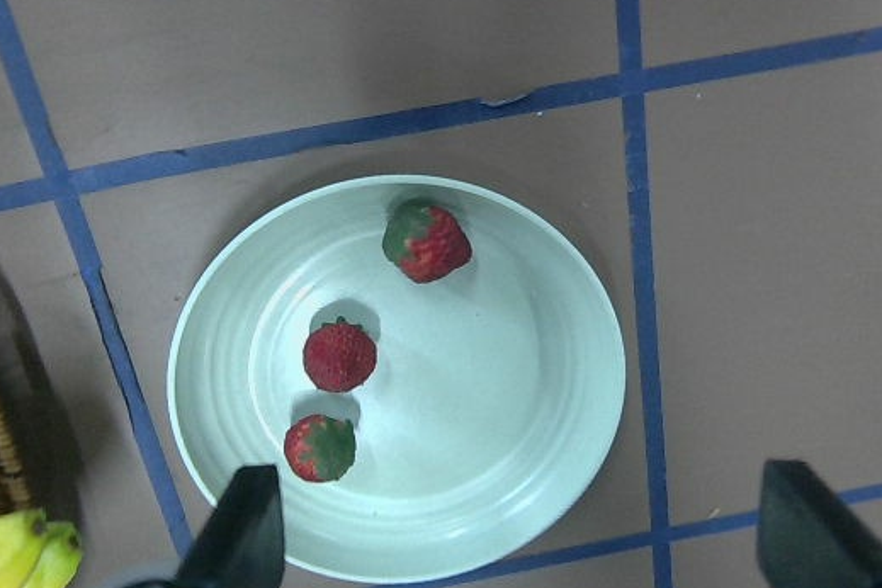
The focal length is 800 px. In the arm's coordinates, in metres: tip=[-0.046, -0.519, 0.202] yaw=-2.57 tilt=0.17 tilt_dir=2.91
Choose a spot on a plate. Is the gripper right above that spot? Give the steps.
Plate: at (488, 410)
Spot straight below the gripper: (448, 246)
Gap right in the picture ≈ 0.018 m
Gap up in the picture ≈ -0.089 m
Picture right, in the arm's axes = (cos(yaw), sin(yaw)) = (cos(-2.57), sin(-2.57)) = (-0.841, -0.541)
Picture up, in the arm's axes = (-sin(yaw), cos(yaw)) = (0.541, -0.841)
Move = gap right × picture right + gap up × picture up = 0.018 × (-0.841, -0.541) + (-0.089) × (0.541, -0.841) = (-0.063, 0.065) m
Goal = tip + move = (-0.046, -0.519) + (-0.063, 0.065) = (-0.109, -0.454) m
Length of the move = √((-0.063)² + 0.065²) = 0.091 m
Lined up (within 0.02 m)? 0.091 ≥ 0.02, so no
